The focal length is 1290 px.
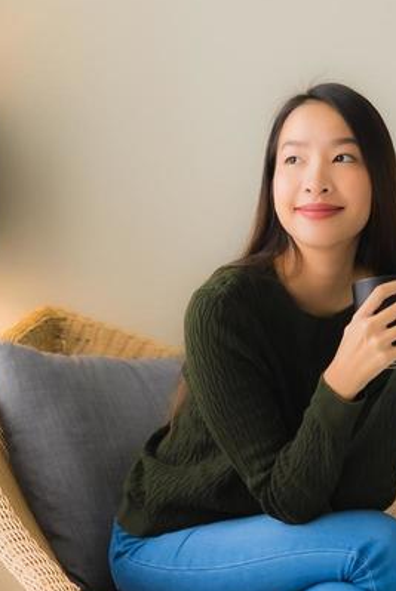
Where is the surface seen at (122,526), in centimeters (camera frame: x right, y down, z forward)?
(-12, 36, 197)

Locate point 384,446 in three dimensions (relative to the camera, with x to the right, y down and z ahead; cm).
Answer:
(27, 22, 182)

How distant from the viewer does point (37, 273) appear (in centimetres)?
256

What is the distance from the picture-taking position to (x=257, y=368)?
1804mm

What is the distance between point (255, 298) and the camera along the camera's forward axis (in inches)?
72.9

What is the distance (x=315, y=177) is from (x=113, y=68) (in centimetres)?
82

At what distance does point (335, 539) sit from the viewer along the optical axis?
5.58 feet

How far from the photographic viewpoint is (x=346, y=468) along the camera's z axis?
1.82 meters

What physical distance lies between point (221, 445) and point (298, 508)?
15 cm

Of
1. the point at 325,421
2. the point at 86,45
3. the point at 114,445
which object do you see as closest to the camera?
the point at 325,421

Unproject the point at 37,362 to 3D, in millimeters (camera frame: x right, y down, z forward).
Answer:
(-264, 111, 2128)

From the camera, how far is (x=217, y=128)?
2.55 m

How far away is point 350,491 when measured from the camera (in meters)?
1.84

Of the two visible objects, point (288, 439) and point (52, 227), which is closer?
point (288, 439)

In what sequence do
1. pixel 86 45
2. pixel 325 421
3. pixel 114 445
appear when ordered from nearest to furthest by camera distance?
pixel 325 421
pixel 114 445
pixel 86 45

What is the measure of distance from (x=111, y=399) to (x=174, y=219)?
0.49m

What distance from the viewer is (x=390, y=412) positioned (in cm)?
180

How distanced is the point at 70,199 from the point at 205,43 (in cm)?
40

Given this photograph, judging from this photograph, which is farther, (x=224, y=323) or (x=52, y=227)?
(x=52, y=227)

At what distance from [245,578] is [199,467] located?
0.20 meters

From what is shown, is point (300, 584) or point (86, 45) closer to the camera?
point (300, 584)

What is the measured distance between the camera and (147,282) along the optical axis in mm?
2555

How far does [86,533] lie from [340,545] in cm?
52
